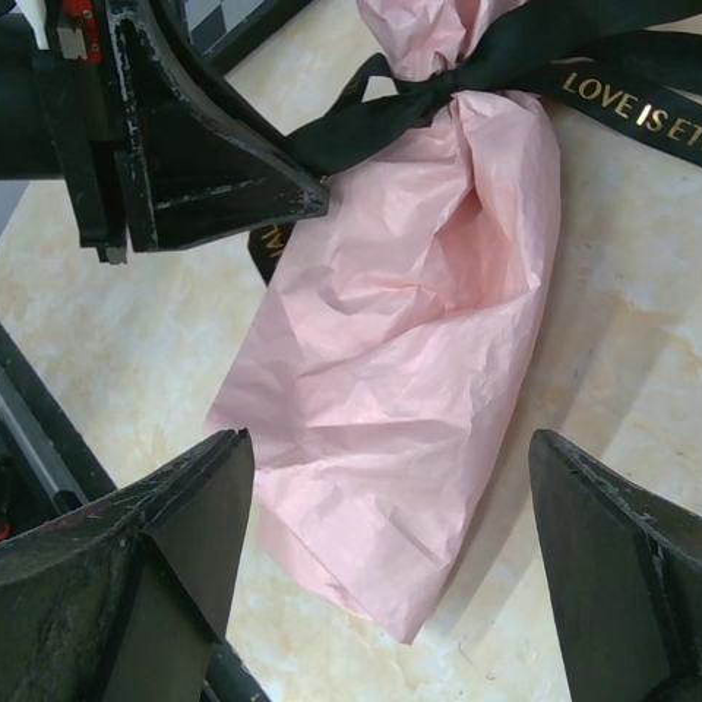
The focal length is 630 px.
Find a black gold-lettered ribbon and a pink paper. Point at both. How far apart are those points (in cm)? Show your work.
Black gold-lettered ribbon: pixel (537, 47), depth ≈ 25.6 cm
Pink paper: pixel (369, 391), depth ≈ 27.1 cm
Gap in the image plane ≈ 15.7 cm
Depth gap = 27.1 − 25.6 = 1.5 cm
Distance = √(gap in the image plane² + depth gap²) = √(15.7² + 1.5²) = 15.8 cm
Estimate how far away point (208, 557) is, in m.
0.115
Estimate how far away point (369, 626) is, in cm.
30.5
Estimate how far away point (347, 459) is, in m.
0.258
